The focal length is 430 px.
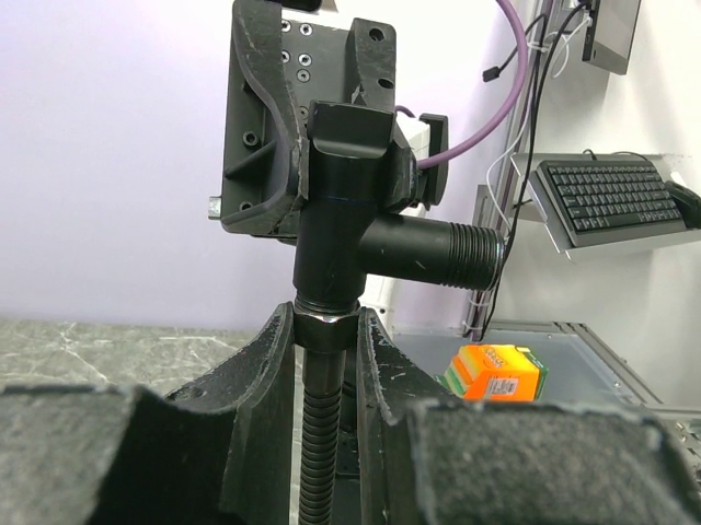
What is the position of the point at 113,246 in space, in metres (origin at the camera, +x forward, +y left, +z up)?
(0.810, 0.448, 0.035)

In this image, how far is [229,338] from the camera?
0.816 metres

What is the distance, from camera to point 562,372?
797 millimetres

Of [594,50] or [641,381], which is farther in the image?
[641,381]

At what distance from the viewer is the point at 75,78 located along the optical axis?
696 millimetres

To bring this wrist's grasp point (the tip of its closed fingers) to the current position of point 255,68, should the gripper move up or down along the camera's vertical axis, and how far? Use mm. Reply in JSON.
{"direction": "up", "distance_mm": 94}

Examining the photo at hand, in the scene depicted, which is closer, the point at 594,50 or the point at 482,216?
the point at 594,50

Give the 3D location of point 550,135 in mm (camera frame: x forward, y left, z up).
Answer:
(846, -400, 259)

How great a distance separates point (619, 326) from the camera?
3.349 feet

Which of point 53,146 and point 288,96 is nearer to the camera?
point 288,96

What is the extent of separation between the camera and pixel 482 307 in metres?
0.848

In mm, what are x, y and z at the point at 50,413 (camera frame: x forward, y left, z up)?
(33, 23, -12)

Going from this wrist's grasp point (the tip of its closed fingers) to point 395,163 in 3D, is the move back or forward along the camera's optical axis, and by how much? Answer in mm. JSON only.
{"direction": "back", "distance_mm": 25}

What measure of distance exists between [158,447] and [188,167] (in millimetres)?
798

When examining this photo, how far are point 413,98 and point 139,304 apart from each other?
66.1 cm

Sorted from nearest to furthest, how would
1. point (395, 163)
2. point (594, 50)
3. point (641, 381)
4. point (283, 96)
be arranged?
point (395, 163)
point (283, 96)
point (594, 50)
point (641, 381)

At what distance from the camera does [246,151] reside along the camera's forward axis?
0.181m

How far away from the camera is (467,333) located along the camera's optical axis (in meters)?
0.880

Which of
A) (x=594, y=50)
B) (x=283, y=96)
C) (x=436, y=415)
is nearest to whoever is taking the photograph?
(x=436, y=415)

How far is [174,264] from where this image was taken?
82.9cm

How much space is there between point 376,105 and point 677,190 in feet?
2.823

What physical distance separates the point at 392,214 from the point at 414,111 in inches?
27.27

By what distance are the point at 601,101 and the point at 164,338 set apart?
0.956 meters

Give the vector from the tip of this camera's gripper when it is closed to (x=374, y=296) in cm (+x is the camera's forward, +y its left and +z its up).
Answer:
(40.1, -3.8, -2.3)

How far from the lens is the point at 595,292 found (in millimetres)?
986

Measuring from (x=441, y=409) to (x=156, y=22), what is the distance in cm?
81.4

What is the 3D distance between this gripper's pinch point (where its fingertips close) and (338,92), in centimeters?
11.0
